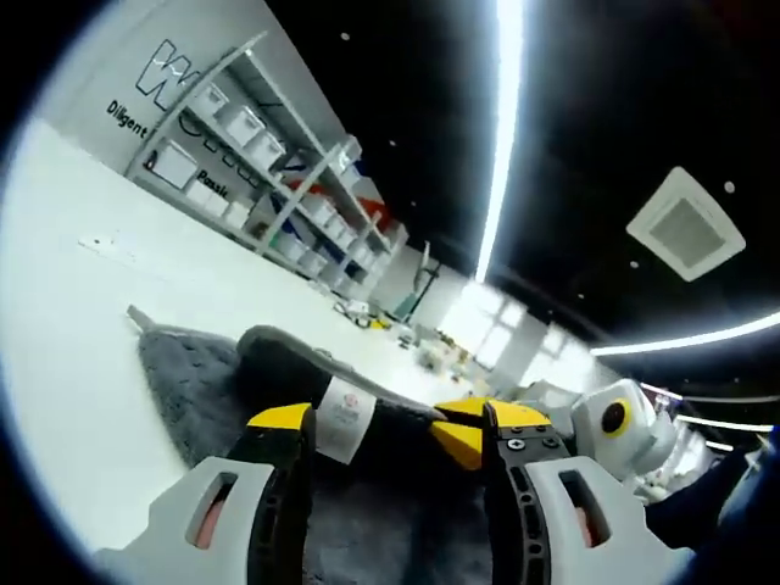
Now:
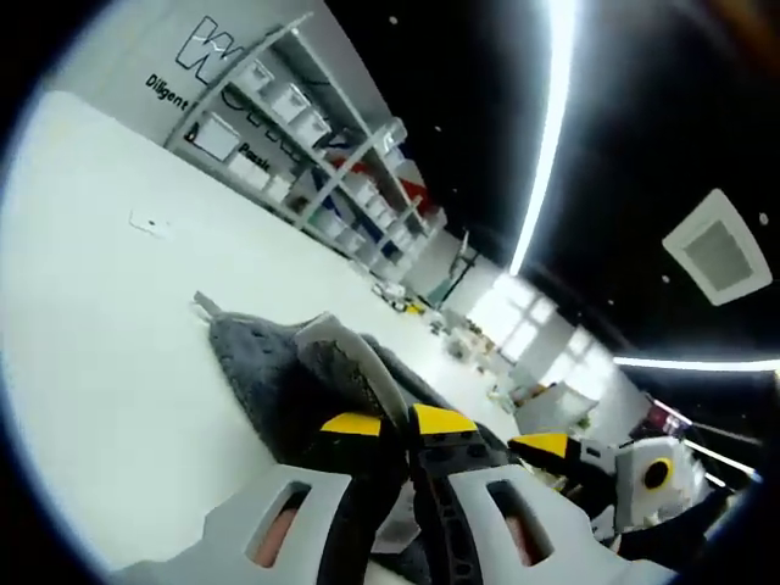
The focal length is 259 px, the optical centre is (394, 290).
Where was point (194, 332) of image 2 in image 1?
[124, 345]
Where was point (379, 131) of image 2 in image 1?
[333, 149]
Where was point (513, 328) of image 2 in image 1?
[486, 334]
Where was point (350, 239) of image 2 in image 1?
[312, 261]
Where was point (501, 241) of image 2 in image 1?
[464, 250]
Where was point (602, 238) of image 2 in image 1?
[565, 234]
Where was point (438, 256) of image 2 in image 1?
[402, 272]
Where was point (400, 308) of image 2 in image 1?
[364, 325]
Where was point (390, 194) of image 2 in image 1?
[348, 212]
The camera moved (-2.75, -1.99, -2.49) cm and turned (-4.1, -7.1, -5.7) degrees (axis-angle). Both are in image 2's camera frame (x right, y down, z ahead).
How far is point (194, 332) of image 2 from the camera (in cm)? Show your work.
Same point in image 1: (124, 345)
Lens distortion: too large to triangulate
Depth ≈ 15.4 cm
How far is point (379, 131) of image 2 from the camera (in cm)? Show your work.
Same point in image 1: (333, 149)
Lens distortion: too large to triangulate
Depth ≈ 231.8 cm
